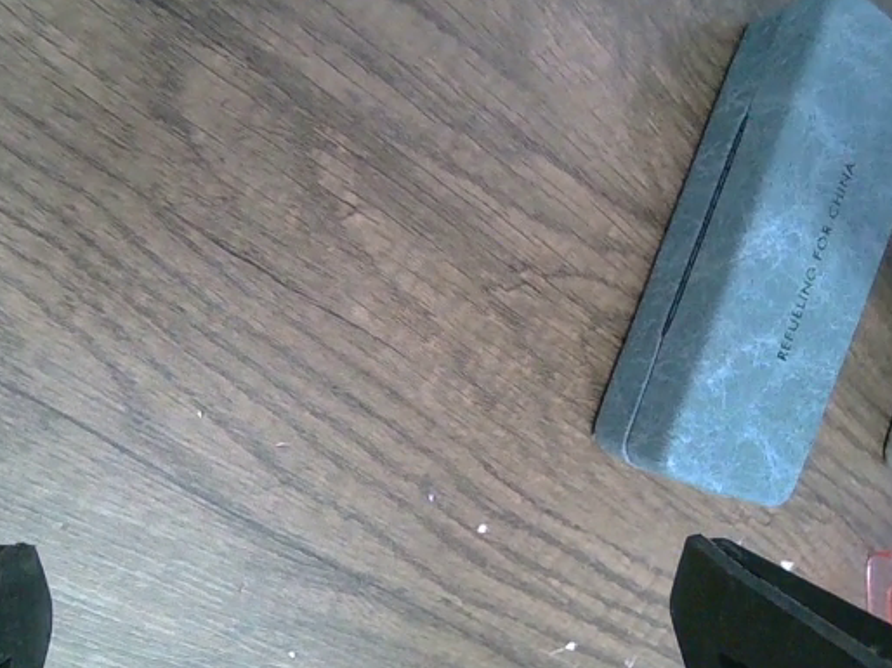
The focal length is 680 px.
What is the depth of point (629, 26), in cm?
21.6
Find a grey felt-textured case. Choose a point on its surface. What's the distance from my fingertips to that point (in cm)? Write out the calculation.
Where the fingertips would meet: at (361, 581), depth ≈ 9.5 cm
Grey felt-textured case: at (785, 216), depth ≈ 20.8 cm
Forward = object depth - fingertip depth = 20.8 - 9.5 = 11.3 cm
Right of the fingertips ≈ 13.2 cm
Down from the fingertips ≈ -7.1 cm
Distance = √(forward² + right² + down²) = √(11.3² + 13.2² + (-7.1)²) = 18.8 cm
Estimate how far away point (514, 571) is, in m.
0.24
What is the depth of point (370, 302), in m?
0.20
